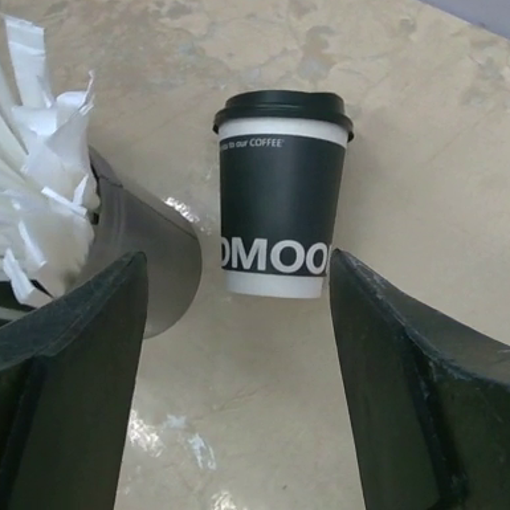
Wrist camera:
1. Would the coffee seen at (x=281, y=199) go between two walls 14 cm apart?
yes
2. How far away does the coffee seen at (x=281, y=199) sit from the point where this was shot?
11.8 in
